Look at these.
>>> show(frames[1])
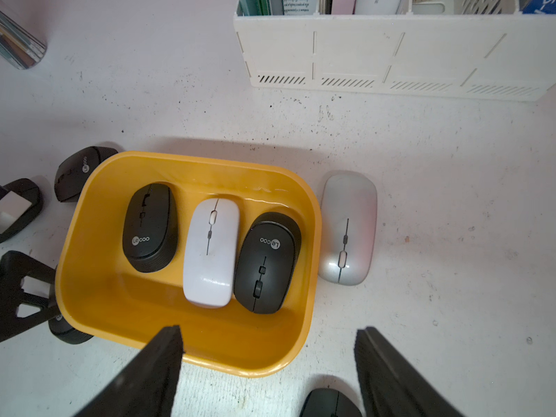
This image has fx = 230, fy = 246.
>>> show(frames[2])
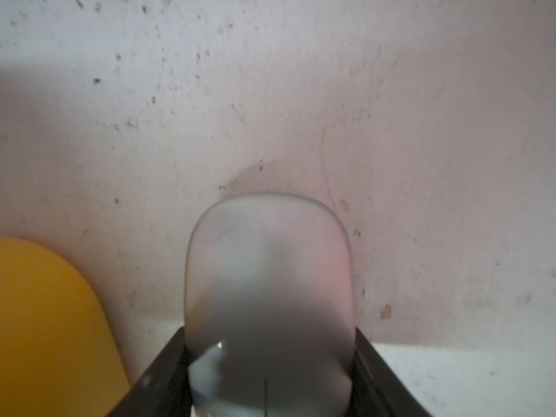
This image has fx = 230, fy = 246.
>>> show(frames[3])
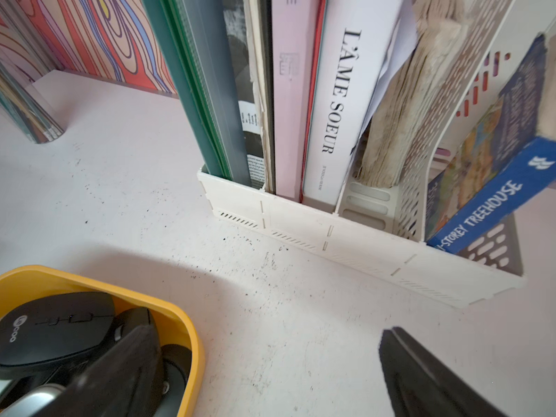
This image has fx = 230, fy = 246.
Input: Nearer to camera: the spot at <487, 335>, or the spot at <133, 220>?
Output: spot at <487, 335>
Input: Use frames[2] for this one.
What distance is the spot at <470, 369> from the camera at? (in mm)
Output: 102
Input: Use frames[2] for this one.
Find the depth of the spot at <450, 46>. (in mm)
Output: 77
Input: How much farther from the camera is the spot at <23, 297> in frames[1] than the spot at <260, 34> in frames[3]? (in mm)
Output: 59
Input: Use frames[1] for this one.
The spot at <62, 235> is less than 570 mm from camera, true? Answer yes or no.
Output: yes
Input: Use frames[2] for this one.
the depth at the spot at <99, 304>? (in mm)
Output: 103
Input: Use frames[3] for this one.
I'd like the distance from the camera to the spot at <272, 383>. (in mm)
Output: 240
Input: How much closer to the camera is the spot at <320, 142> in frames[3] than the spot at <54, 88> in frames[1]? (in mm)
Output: 141
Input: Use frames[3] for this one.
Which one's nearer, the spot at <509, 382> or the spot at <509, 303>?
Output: spot at <509, 382>
